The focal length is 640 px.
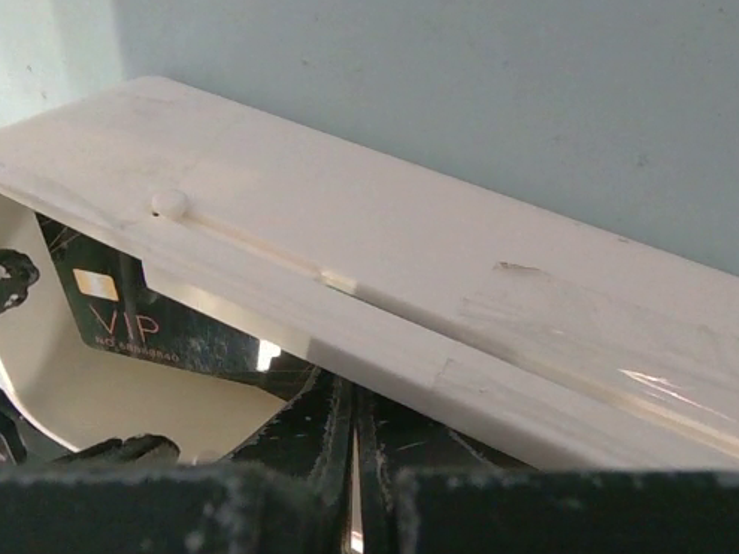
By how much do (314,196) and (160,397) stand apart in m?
0.095

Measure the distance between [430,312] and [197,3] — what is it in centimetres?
9.4

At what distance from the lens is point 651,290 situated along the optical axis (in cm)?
11.6

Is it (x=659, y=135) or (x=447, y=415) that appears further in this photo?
(x=659, y=135)

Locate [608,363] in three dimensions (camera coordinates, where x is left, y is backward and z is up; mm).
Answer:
(-37, -101, -14)

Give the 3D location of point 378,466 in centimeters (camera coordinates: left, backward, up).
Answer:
(-0.1, -7.6, -2.2)

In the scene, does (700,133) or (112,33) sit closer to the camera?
(700,133)

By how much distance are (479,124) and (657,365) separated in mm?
59

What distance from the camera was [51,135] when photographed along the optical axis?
0.434 ft

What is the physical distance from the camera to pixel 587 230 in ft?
0.419

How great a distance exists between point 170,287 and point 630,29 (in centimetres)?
8.9

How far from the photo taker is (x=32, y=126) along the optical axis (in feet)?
0.439

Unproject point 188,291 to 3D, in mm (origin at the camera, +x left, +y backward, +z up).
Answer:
(29, -104, -2)

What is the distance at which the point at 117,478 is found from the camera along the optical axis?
1.34 inches

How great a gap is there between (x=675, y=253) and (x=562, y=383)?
4.7 cm

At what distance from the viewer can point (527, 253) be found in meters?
0.120

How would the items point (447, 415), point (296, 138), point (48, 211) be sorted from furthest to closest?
point (296, 138) > point (48, 211) > point (447, 415)

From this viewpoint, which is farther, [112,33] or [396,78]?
[112,33]

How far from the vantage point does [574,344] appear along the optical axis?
103 millimetres

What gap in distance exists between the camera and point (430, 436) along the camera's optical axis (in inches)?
3.48

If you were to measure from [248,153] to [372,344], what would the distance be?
0.059 metres

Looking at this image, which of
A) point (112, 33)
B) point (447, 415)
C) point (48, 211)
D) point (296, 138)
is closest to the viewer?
point (447, 415)

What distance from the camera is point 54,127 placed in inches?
5.29
